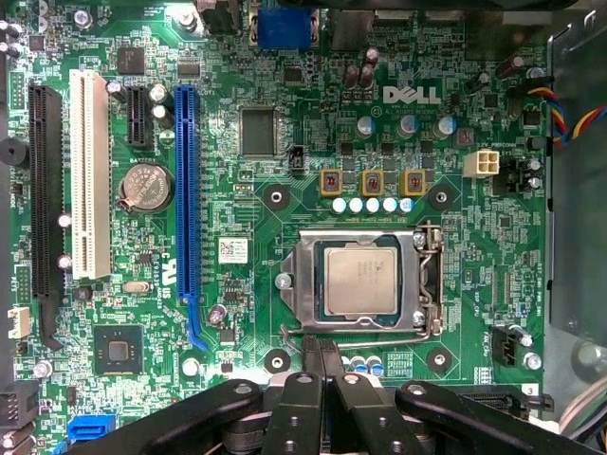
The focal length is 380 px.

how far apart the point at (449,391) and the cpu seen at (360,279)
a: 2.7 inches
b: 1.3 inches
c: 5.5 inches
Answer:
a: 2.7 inches
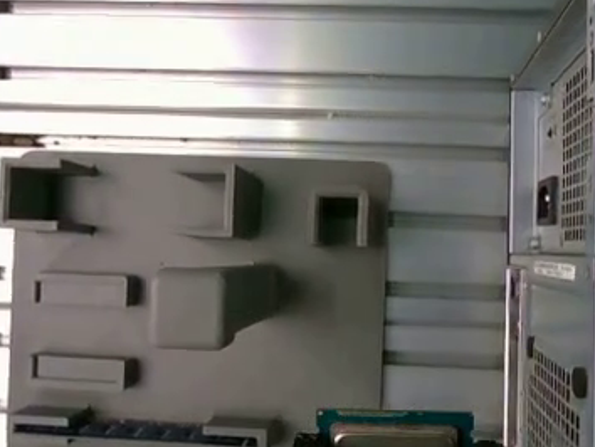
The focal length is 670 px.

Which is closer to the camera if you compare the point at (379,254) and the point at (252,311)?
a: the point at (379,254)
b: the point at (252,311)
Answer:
b: the point at (252,311)
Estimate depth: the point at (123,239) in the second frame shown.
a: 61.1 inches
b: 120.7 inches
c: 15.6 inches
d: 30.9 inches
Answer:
c: 15.6 inches
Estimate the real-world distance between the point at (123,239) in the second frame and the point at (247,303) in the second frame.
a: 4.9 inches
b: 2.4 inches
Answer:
a: 4.9 inches
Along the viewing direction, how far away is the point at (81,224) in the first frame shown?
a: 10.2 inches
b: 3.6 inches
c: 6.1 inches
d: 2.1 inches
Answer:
c: 6.1 inches
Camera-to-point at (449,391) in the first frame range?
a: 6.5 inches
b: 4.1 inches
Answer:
b: 4.1 inches
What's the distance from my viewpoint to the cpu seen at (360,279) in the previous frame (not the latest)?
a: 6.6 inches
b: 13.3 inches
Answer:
a: 6.6 inches
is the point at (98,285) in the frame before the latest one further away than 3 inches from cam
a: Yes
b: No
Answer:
a: Yes
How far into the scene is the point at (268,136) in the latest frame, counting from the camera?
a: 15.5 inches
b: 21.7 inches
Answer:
a: 15.5 inches
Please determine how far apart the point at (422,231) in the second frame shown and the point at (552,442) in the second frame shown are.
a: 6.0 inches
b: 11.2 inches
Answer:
a: 6.0 inches
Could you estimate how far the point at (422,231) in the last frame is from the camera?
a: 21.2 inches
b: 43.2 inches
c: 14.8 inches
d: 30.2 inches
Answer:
c: 14.8 inches
